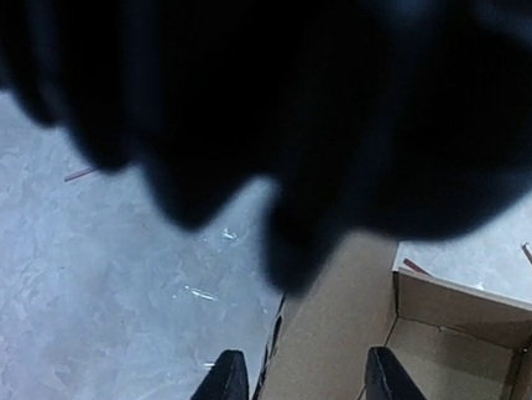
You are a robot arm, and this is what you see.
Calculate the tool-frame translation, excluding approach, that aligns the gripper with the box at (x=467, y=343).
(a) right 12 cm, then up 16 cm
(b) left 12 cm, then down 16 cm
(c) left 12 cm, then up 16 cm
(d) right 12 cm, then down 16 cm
d
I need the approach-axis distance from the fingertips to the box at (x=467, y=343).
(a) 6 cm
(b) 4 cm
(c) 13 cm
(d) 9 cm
c
